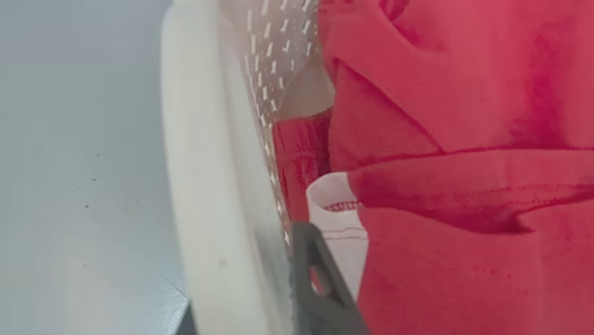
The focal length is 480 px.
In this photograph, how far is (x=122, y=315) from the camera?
0.828 ft

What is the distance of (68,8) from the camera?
285 mm

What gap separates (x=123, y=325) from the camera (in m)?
0.249

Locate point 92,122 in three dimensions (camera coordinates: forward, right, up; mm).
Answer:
(283, -123, 27)

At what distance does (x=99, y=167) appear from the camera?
0.283 meters

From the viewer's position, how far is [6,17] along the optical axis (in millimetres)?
280

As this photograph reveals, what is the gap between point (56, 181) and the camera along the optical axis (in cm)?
27.9

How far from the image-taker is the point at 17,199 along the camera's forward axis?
275mm

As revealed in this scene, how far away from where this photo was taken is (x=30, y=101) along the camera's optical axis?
27.9cm

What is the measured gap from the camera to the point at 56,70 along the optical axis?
11.12 inches
